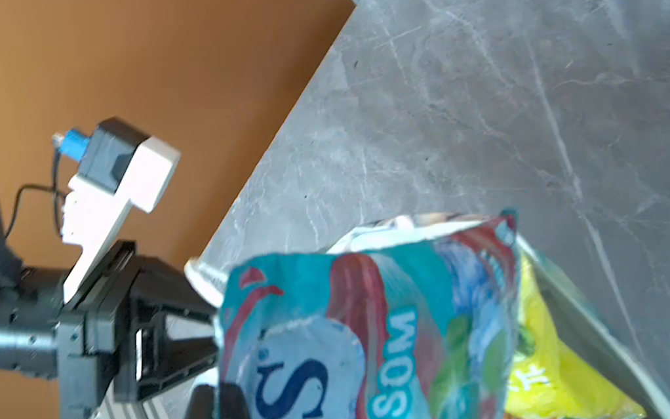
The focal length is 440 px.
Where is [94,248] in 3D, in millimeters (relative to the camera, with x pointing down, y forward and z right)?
(21, 219, -129)

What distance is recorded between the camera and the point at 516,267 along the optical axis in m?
0.163

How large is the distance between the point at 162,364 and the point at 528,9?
531 millimetres

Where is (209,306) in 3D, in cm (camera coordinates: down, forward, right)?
(5.2, 25.0, -7.3)

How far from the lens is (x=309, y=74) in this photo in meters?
0.740

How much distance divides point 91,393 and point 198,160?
488 millimetres

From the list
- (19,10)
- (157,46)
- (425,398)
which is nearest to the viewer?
(425,398)

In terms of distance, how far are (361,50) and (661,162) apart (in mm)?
365

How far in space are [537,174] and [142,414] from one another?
601 mm

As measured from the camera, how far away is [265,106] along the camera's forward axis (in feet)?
2.305

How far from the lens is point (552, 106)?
509 millimetres

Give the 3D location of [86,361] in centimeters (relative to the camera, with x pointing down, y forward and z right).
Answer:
(7.1, 20.3, -12.2)

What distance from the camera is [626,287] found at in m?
0.433

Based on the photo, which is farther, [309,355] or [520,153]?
[520,153]

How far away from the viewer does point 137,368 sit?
23.5cm

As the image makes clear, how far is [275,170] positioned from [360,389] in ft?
1.905

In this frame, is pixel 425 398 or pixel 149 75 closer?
pixel 425 398

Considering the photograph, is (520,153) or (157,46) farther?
(157,46)

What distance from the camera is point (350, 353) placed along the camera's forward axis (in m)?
0.113

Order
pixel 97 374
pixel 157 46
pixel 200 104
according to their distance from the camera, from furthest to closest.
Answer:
pixel 200 104, pixel 157 46, pixel 97 374

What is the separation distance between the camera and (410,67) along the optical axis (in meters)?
0.616

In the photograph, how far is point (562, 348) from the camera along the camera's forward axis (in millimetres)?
298

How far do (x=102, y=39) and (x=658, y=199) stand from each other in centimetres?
57.4
